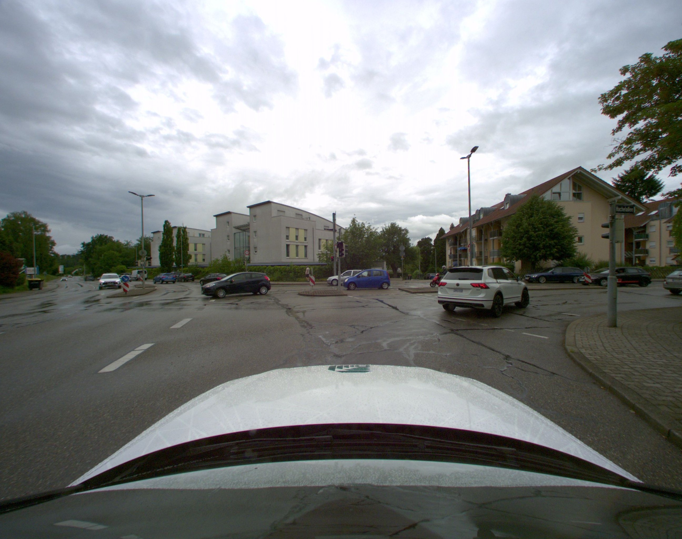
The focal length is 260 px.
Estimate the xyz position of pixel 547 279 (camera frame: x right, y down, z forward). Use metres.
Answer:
(17.63, 1.01, 22.34)

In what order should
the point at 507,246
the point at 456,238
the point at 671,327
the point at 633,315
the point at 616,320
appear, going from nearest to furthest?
the point at 671,327, the point at 616,320, the point at 633,315, the point at 507,246, the point at 456,238

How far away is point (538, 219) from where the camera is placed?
26.7 m

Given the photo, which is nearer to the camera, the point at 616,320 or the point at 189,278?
the point at 616,320

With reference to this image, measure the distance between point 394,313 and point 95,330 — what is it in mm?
8872

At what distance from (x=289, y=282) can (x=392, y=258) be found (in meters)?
24.5

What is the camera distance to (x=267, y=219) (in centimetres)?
4258

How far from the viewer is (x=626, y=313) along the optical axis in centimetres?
810

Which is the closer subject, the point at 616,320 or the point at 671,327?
the point at 671,327

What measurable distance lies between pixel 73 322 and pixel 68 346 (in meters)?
4.51

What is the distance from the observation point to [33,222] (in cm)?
7736

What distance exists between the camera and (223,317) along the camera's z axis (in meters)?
8.77

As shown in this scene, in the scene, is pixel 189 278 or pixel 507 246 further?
pixel 189 278

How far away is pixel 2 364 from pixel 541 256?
121 feet

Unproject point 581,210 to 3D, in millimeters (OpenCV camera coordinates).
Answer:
(28825, -6920, 31206)

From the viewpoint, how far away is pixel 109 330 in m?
7.07

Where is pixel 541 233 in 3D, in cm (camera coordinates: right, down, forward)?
(2016, -353, 2631)

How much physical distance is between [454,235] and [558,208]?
2952cm

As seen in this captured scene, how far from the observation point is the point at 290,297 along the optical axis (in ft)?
47.2

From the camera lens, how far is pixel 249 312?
31.6 feet

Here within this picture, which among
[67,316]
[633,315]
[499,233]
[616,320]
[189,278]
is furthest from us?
[189,278]

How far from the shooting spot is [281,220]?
134 ft

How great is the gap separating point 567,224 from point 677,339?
26749 millimetres
